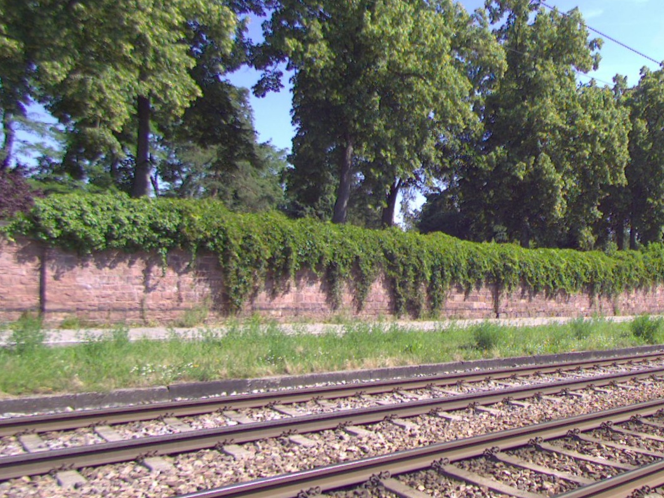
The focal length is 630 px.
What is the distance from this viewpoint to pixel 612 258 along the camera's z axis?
92.8 ft

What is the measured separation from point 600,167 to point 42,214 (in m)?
25.7

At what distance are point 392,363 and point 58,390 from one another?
189 inches

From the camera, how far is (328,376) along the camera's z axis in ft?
30.0

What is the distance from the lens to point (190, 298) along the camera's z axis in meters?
16.4

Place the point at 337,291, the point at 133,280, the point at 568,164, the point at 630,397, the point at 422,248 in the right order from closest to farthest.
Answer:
the point at 630,397 < the point at 133,280 < the point at 337,291 < the point at 422,248 < the point at 568,164

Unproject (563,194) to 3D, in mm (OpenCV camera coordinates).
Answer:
(11899, -2752, 31250)

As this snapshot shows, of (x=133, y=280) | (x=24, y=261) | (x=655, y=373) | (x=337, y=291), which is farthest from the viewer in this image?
(x=337, y=291)

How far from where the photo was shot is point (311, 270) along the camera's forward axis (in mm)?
18204

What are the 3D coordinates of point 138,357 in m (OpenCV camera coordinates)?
(-2.61, 1.45, 9.13)

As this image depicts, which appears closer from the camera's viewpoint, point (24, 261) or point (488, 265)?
point (24, 261)

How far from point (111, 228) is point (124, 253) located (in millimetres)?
610

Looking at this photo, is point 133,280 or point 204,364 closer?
point 204,364

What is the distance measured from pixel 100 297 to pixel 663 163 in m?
35.0

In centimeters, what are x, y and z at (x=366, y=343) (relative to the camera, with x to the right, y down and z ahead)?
(62, 160, 1106)

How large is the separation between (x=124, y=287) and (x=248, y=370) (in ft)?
25.0

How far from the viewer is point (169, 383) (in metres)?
7.90

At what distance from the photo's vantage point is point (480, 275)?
74.1 feet

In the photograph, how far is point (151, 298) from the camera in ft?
51.7

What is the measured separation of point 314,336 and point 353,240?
25.6ft

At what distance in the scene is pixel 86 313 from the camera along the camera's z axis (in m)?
14.9

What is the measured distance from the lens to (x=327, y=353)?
9.87 metres

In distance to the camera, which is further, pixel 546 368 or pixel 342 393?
pixel 546 368
